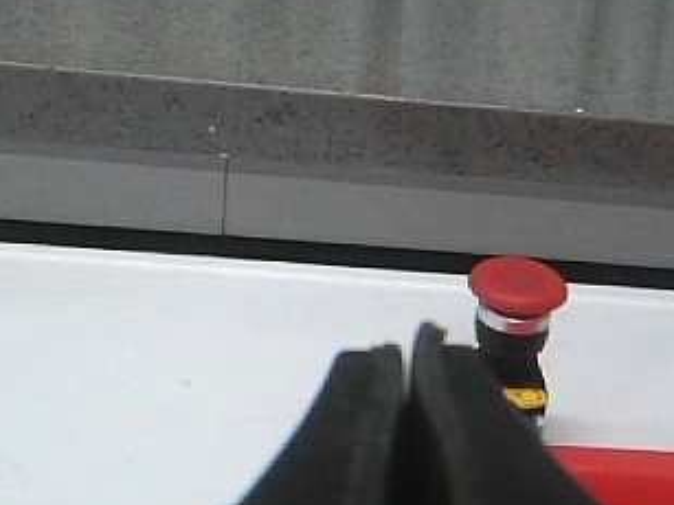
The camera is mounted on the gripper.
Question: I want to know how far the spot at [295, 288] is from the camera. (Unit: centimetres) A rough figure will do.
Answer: 55 cm

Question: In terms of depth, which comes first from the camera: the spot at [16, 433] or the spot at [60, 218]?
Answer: the spot at [16, 433]

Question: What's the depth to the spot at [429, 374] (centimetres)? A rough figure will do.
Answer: 11 cm

